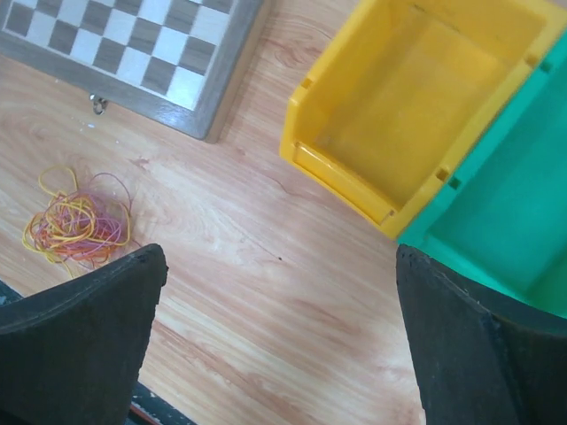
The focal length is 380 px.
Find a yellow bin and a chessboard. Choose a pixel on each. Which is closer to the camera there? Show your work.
Yellow bin: pixel (426, 62), depth ≈ 32.2 cm
Chessboard: pixel (155, 53), depth ≈ 36.0 cm
Compare the depths: 32.2 < 36.0
Closer to the camera: yellow bin
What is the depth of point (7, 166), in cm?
43.6
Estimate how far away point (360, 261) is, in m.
0.337
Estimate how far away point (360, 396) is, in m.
0.337
